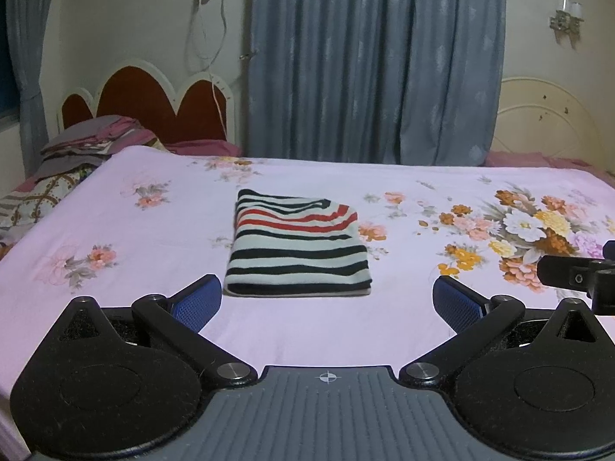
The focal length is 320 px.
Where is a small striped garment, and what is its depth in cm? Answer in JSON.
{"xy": [297, 245], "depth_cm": 56.1}
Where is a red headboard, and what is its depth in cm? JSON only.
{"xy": [156, 105], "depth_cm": 183.5}
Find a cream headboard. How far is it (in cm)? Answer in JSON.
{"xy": [548, 118], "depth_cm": 204.4}
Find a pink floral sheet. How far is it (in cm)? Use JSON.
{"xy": [156, 230], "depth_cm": 58.7}
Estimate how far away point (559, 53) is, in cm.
184.4
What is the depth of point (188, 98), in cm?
185.4
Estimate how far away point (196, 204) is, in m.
0.700
